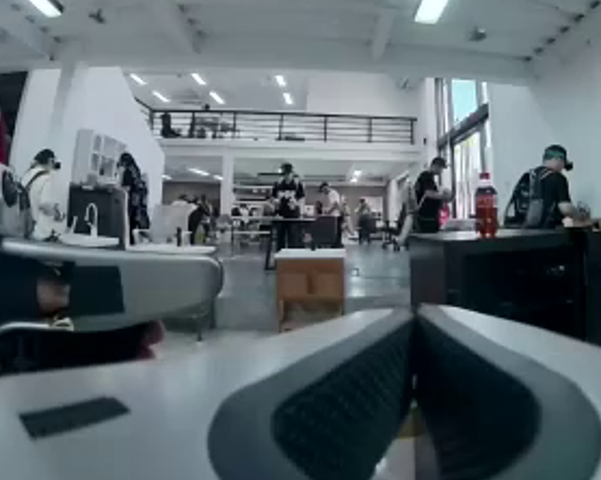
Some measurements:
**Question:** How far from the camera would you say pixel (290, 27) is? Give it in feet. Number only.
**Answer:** 9.1

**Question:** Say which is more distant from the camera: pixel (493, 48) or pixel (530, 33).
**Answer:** pixel (493, 48)

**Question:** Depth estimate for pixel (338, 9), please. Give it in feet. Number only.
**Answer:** 7.8

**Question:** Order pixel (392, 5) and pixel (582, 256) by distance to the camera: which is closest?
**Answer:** pixel (582, 256)

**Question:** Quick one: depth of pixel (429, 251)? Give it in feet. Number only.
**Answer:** 2.5

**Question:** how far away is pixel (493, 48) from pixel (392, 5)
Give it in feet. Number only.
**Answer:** 4.8

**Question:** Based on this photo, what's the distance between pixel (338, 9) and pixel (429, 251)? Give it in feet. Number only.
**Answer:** 8.4

